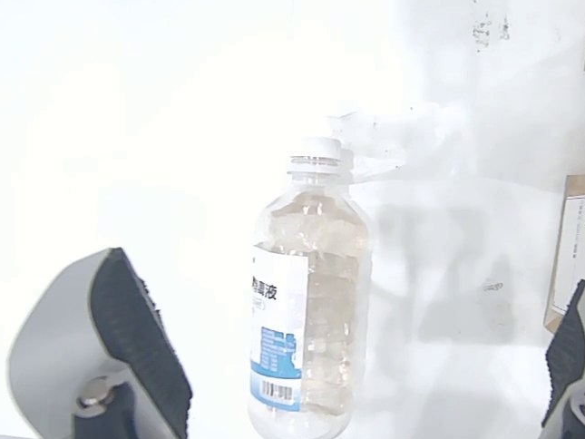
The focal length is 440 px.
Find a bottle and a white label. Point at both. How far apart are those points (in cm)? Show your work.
Bottle: at (311, 254), depth ≈ 23.6 cm
White label: at (278, 278), depth ≈ 23.5 cm
Offset across the image ≈ 2.2 cm
Depth offset = 23.6 - 23.5 = 0.1 cm
Distance = sqrt(offset across the image^2 + depth offset^2) = sqrt(2.2^2 + 0.1^2) = 2.2 cm
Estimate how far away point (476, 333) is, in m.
0.31
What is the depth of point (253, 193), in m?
0.29
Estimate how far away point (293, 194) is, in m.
0.26
